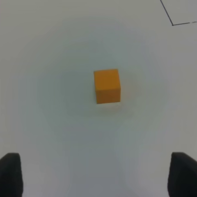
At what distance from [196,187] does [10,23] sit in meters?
0.52

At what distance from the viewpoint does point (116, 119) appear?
1.332 feet

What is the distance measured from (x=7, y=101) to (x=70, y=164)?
0.524 ft

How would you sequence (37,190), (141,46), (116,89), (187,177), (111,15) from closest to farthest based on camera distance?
(187,177) < (37,190) < (116,89) < (141,46) < (111,15)

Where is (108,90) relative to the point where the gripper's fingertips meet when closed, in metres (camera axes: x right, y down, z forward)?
(0.016, -0.044, 0.259)

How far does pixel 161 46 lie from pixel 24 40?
271 mm

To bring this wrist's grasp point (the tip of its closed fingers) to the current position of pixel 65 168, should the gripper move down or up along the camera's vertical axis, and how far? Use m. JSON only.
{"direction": "down", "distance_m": 0.073}

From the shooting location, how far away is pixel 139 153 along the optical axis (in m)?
0.38

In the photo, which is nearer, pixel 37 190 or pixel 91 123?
pixel 37 190

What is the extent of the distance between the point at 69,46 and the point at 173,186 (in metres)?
0.41

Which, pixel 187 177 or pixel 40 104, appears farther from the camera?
pixel 40 104

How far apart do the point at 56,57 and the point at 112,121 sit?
0.17m

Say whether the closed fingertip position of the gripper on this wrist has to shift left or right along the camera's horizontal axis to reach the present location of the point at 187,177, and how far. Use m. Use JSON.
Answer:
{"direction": "right", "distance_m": 0.037}

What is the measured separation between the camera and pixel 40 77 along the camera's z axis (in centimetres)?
45.3

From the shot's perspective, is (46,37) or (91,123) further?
(46,37)

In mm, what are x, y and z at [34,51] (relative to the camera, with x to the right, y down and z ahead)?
(-126, -91, 485)

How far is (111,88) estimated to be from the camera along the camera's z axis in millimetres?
382

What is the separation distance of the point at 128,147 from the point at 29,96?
0.19 m

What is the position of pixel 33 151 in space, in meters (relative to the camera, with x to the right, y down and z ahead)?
(-0.099, 0.082, 0.379)

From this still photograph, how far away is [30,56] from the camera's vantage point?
0.48 m

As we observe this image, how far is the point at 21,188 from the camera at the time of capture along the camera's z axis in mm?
121

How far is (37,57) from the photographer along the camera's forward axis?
1.569 feet

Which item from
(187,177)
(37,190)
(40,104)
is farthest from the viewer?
(40,104)

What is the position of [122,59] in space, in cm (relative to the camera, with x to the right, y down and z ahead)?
(4.5, -7.3, 47.2)

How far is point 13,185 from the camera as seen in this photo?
4.32 inches

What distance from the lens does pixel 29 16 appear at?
0.54 metres

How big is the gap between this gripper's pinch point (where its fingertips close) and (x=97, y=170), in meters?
0.25
